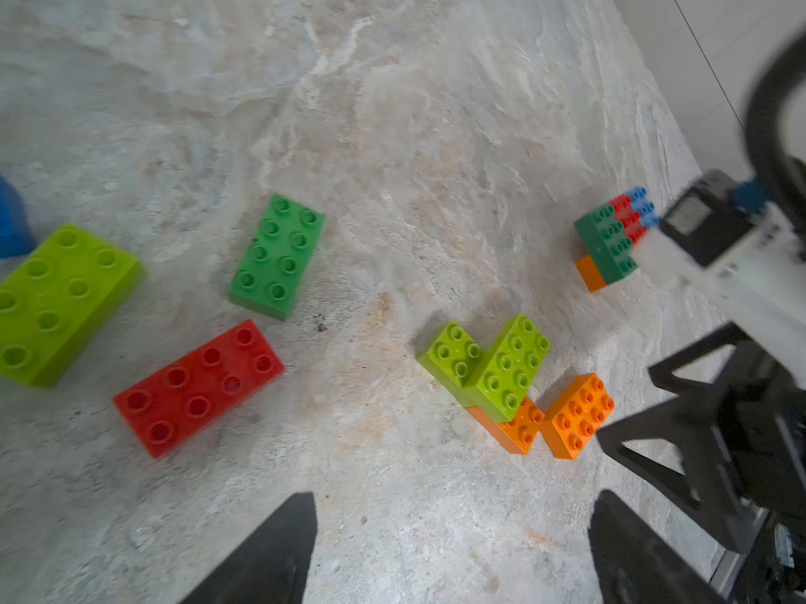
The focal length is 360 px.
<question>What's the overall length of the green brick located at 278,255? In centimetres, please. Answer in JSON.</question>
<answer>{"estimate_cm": 6.4}</answer>
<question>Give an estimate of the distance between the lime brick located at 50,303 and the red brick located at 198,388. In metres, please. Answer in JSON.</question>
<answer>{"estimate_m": 0.066}</answer>
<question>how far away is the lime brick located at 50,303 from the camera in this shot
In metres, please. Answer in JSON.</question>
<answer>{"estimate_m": 0.151}</answer>
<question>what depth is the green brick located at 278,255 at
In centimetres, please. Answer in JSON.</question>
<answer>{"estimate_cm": 20.0}</answer>
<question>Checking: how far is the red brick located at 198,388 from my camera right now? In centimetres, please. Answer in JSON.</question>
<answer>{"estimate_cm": 16.7}</answer>
